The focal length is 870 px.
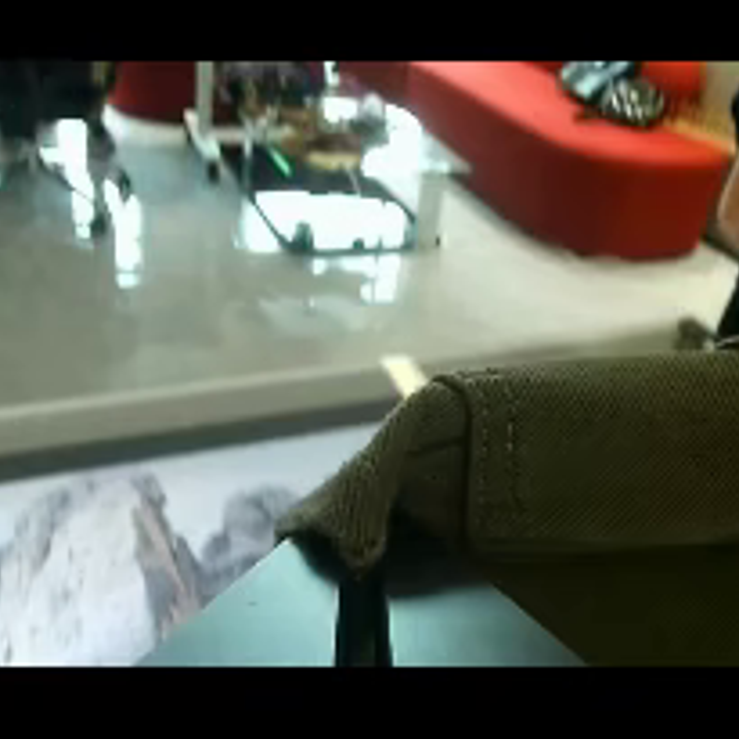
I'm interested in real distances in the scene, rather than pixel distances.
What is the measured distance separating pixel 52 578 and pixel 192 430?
25.0 cm

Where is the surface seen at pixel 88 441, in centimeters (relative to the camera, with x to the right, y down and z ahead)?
(-30.4, 7.8, 92.4)

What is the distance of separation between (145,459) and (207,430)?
0.270 feet

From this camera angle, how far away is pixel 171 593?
0.76 metres

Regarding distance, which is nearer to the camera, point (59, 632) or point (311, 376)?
point (59, 632)

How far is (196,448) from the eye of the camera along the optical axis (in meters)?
0.93

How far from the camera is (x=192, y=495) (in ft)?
2.85

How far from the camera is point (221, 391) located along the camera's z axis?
1003 millimetres

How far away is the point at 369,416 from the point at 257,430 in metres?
0.14

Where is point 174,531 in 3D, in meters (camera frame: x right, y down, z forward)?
(-0.186, 0.156, 0.821)

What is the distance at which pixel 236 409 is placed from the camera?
100.3 centimetres

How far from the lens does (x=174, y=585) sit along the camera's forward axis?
765 millimetres

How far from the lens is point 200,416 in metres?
0.99

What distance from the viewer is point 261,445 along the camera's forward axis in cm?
95.2

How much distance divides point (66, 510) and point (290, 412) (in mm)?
284

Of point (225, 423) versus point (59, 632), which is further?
point (225, 423)

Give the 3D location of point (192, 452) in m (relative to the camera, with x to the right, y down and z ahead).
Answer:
(-0.190, 0.090, 0.927)

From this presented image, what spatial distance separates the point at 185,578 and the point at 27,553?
5.82 inches

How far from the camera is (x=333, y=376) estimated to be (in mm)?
1057

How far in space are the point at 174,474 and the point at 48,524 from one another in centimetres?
13.7
